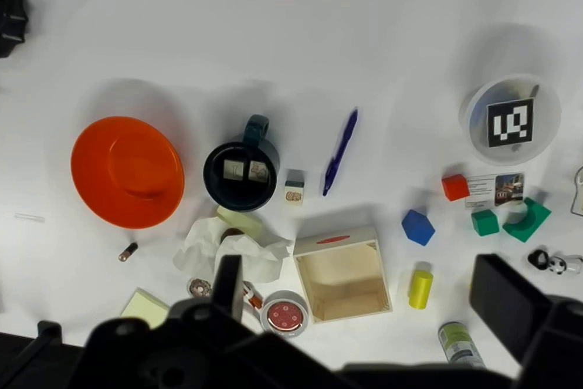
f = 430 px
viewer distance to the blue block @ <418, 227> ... 63.8 centimeters.
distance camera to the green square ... 65.1 centimeters.
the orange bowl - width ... 18.3 centimeters.
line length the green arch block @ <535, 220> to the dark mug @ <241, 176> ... 44.3 centimeters.
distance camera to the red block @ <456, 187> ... 63.7 centimeters.
